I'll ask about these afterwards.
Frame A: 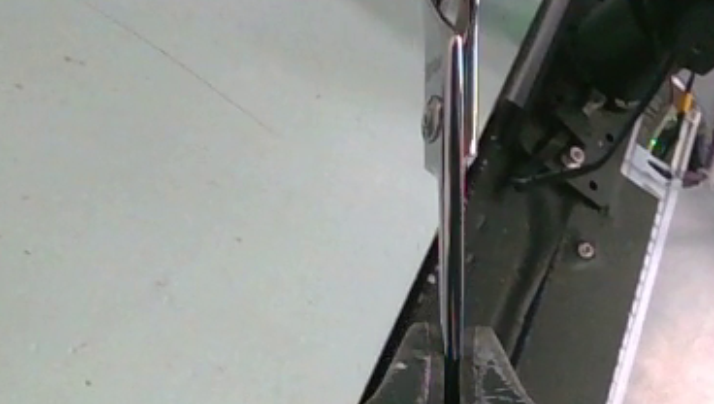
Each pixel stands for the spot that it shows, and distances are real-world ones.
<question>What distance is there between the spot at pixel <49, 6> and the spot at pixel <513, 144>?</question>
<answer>Somewhere around 24.0cm.</answer>
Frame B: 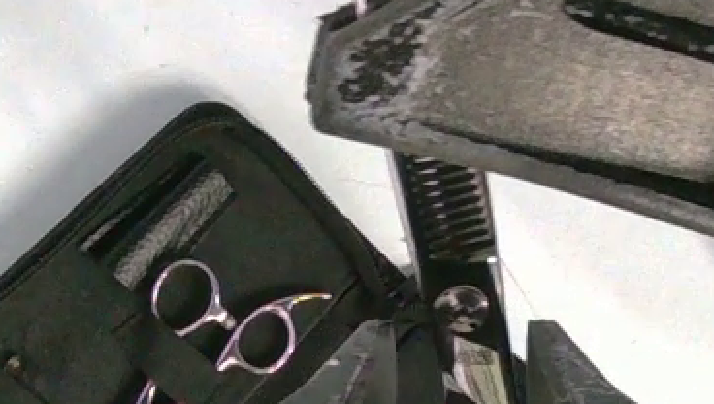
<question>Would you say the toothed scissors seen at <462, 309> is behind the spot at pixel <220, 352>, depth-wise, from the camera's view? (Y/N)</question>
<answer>N</answer>
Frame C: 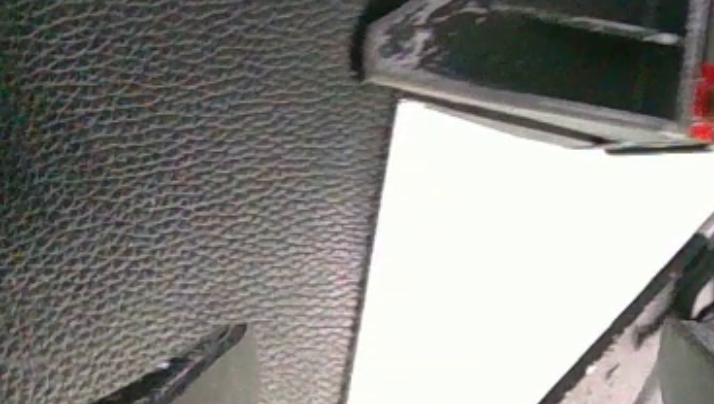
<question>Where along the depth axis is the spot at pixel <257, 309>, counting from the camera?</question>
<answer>Roughly 20.3cm.</answer>
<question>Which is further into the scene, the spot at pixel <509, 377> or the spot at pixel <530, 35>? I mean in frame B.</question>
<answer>The spot at pixel <509, 377>, by depth.</answer>
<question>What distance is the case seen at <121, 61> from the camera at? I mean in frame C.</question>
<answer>It's roughly 17.3cm from the lens.</answer>
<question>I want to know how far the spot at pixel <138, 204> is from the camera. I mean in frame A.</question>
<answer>Approximately 37.1cm.</answer>
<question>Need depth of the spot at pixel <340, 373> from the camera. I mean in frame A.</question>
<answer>I'd estimate 37.8cm.</answer>
